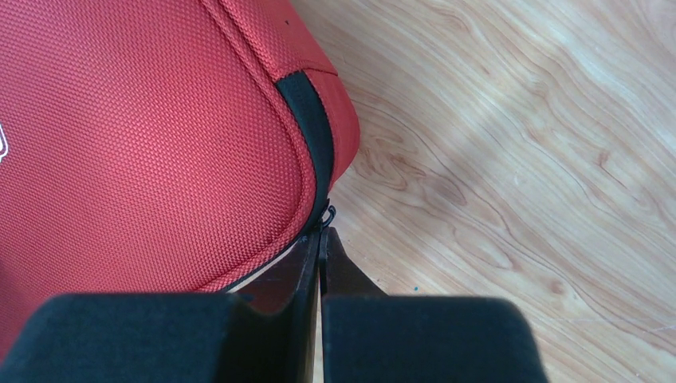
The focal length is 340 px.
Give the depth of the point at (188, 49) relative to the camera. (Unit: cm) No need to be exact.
11 cm
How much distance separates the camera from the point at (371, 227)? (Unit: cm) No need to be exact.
23 cm
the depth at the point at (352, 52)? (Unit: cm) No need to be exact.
20 cm
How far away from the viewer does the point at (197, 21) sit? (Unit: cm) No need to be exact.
11 cm
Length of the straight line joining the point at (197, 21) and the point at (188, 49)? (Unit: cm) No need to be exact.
1 cm
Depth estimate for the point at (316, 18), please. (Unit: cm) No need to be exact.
20 cm
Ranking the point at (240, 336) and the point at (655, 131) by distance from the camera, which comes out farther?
the point at (655, 131)
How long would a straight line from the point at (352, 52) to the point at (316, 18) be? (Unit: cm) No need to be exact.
3 cm
